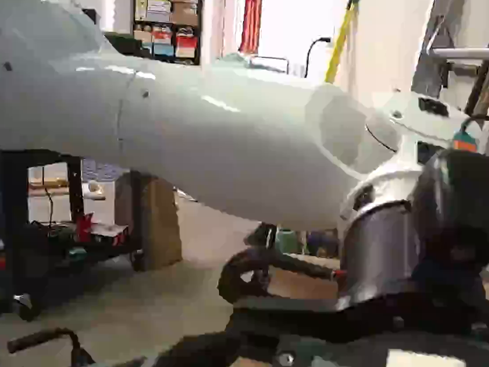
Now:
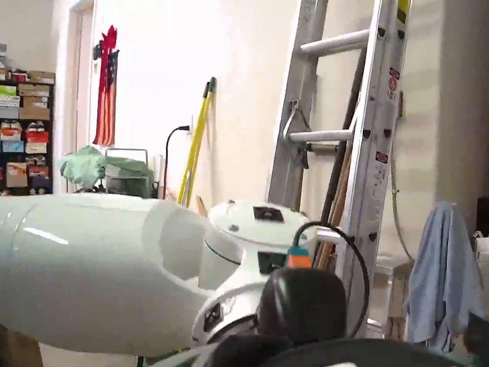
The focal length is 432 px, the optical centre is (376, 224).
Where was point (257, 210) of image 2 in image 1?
[422, 102]
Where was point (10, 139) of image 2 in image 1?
[161, 42]
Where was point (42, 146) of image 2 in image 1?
[190, 51]
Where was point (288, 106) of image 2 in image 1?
[434, 20]
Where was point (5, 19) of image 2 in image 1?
out of view
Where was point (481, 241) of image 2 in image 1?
out of view
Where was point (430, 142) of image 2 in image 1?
out of view
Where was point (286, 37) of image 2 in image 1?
out of view
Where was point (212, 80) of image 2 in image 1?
out of view
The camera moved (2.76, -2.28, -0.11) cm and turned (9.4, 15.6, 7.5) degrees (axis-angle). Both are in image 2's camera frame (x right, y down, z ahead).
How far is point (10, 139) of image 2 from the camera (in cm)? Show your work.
Match in image 1: (161, 42)
Lens distortion: too large to triangulate
Depth by eye ≈ 384.5 cm
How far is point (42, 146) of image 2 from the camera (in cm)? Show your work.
Match in image 1: (190, 51)
Lens distortion: too large to triangulate
Depth by eye ≈ 407.6 cm
